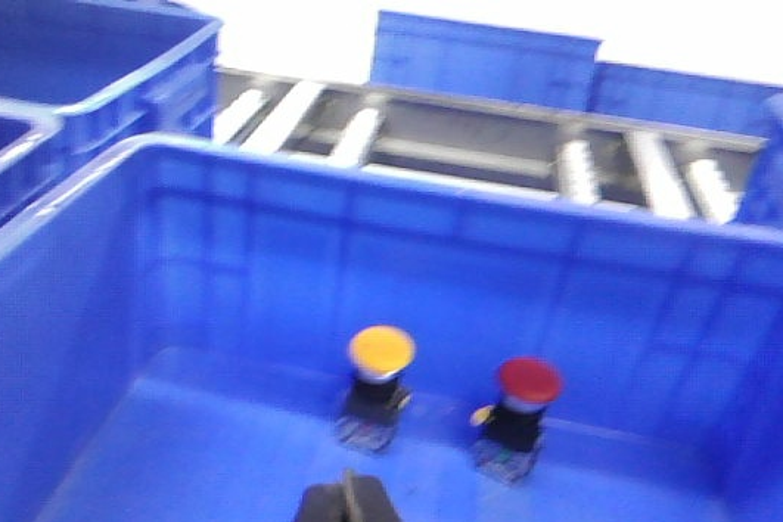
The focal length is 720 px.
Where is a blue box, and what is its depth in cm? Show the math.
Position in the image: (420, 52)
Opposite edges: (377, 47), (592, 75)
Span in the image = sqrt((592 - 377)^2 + (75 - 47)^2) = 217 px
Actual span ≈ 33.9 cm
Depth = focal length * actual span / span in the image = 720 * 33.9 / 217 = 112.5 cm
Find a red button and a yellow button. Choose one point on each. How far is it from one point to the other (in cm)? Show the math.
Red button: at (530, 379), depth ≈ 41.6 cm
Yellow button: at (382, 350), depth ≈ 42.4 cm
Difference in the image plane ≈ 8.6 cm
Depth difference = 42.4 - 41.6 = 0.8 cm
Total distance = sqrt(difference in the image plane^2 + depth difference^2) = sqrt(8.6^2 + 0.8^2) = 8.6 cm
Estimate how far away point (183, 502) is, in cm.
41.1
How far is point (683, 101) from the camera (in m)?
1.278
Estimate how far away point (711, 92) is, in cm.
126.5
